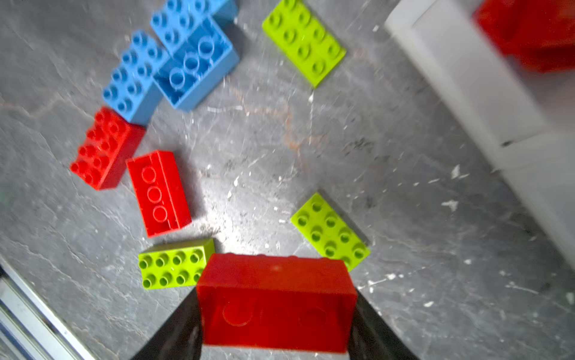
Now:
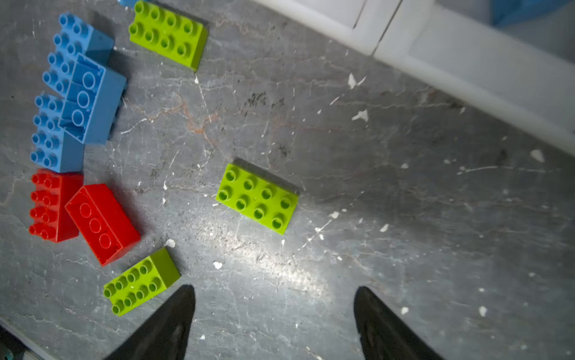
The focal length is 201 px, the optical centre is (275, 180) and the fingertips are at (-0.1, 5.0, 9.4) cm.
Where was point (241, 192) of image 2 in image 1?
[319, 224]
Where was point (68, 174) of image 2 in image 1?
[135, 126]
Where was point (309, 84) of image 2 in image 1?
[417, 156]
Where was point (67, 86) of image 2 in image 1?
[178, 40]
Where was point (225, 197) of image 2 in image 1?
[303, 224]
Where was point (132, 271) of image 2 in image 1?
[179, 254]
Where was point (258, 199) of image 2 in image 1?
[333, 237]
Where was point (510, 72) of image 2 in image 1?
out of view
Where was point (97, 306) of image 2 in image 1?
[112, 265]
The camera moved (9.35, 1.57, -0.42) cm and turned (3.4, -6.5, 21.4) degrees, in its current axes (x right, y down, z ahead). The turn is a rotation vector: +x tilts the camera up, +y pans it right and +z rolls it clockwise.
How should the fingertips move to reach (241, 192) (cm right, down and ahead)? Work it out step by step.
Match in image 1: (319, 224)
Lens distortion: small
With the camera's turn undone = (319, 224) rotated by (-3.4, 6.5, -21.4) degrees = (360, 214)
Shift in x = 360 - 241 = 119 px
Pixels from centre = 360 - 275 = 85 px
Depth = (focal length · move right - pixels from centre · move ahead) / shift = (201 · 9.35 - 85 · (-0.42)) / 119 = (1879.35 - (-35.7)) / 119 = 1915.05 / 119 = 16.1 cm
Right of the camera = (x - centre x) · depth / focal length = (241 - 275) · 16.1 / 201 = -2.7 cm
Down from the camera = (y - centre y) · depth / focal length = (192 - 180) · 16.1 / 201 = 1.0 cm
Offset = (right, down, depth) - fingertips = (-2.7, 1.0, 16.1) - (-0.1, 5.0, 9.4) = (-2.6, -4.0, 6.7) cm
Is that point where the fingertips would close? no
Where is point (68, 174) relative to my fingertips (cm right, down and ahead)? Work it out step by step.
Match in image 1: (135, 126)
Lens distortion: small
With the camera's turn undone = (135, 126) rotated by (-3.4, 6.5, -21.4) degrees = (160, 188)
Shift in x = 160 - 68 = 92 px
Pixels from centre = 160 - 275 = -115 px
Depth = (focal length · move right - pixels from centre · move ahead) / shift = (201 · 9.35 - (-115) · (-0.42)) / 92 = (1879.35 - 48.3) / 92 = 1831.05 / 92 = 19.9 cm
Right of the camera = (x - centre x) · depth / focal length = (68 - 275) · 19.9 / 201 = -20.5 cm
Down from the camera = (y - centre y) · depth / focal length = (174 - 180) · 19.9 / 201 = -0.6 cm
Offset = (right, down, depth) - fingertips = (-20.5, -0.6, 19.9) - (-0.1, 5.0, 9.4) = (-20.4, -5.6, 10.5) cm
Is that point where the fingertips would close? no
